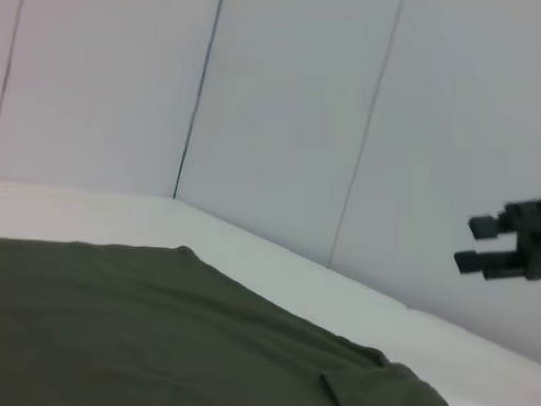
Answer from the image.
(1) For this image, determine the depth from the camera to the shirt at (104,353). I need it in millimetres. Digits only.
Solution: 538
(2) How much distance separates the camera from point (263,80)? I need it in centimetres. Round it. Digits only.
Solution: 120
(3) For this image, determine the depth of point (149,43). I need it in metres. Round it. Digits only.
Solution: 1.17
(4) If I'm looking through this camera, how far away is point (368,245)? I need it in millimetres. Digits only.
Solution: 1066
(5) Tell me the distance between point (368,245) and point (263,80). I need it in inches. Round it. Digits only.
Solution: 14
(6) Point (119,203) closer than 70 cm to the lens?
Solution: No.
